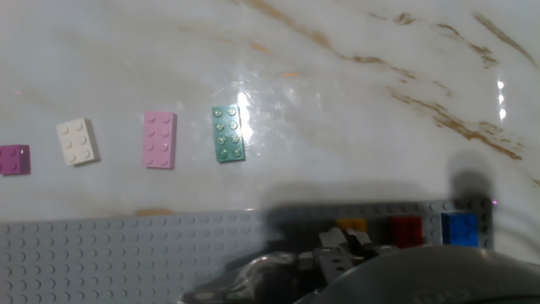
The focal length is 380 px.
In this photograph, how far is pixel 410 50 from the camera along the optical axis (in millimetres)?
234

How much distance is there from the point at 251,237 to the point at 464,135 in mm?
142

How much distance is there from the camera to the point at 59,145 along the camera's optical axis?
0.227m

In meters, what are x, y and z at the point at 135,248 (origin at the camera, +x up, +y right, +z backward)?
(-0.055, -0.077, -0.223)

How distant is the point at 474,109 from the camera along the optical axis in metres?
0.234

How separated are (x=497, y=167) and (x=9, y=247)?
29.0 centimetres

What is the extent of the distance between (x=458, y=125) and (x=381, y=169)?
0.178 feet

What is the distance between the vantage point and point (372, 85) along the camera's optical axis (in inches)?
9.16

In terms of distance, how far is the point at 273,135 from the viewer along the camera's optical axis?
23.0 cm

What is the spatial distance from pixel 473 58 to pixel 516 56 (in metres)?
0.027

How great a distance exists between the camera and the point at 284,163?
0.230m

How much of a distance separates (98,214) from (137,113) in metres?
0.063

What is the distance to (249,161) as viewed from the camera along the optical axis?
9.02 inches

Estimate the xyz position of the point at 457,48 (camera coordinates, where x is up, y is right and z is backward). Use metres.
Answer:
(0.063, 0.114, -0.235)

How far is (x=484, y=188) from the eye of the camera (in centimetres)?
23.2

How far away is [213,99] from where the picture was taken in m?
0.230

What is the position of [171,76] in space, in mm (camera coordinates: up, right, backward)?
(45, -58, -230)

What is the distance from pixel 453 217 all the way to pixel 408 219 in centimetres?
2.5
